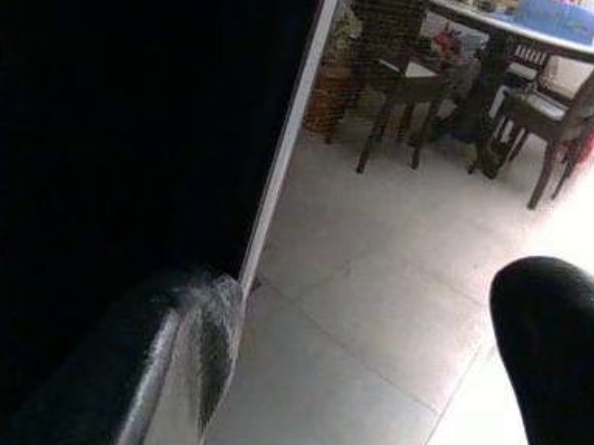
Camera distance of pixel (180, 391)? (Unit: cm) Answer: ~7 cm
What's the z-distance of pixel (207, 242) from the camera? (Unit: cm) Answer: ~11 cm
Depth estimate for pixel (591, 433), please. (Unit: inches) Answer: ~3 in
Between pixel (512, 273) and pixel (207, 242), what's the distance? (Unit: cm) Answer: ~5 cm
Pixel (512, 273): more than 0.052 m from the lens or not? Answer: Yes
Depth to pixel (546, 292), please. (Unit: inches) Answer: ~4 in
